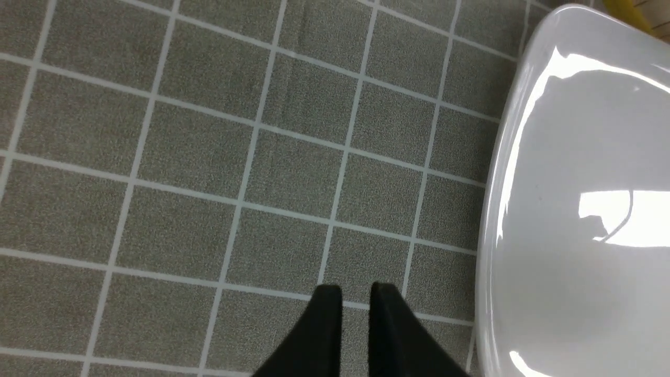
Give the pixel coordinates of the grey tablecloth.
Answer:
[209,157]

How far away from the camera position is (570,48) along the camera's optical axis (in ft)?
0.921

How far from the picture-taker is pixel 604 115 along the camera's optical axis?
0.295 meters

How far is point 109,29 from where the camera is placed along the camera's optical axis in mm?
208

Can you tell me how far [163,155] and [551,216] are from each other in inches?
8.43

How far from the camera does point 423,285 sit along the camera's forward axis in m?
0.256

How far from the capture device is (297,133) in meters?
0.235

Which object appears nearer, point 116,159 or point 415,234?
point 116,159

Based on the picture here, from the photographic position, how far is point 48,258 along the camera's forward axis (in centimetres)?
19.6

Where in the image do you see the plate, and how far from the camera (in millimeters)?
(576, 209), 282 millimeters

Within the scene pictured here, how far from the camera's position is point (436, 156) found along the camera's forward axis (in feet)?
0.861

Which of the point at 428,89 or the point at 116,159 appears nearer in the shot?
the point at 116,159

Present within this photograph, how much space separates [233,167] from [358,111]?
0.072 meters

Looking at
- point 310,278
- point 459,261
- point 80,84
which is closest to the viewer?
point 80,84

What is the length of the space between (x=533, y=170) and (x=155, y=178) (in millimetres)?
202

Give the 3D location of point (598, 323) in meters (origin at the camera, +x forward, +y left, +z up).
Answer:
(0.283, -0.155, -0.077)

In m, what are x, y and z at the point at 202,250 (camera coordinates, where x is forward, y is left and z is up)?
(0.217, 0.062, -0.025)

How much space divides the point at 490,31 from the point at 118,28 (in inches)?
7.89

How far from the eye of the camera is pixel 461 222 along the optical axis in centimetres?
26.7
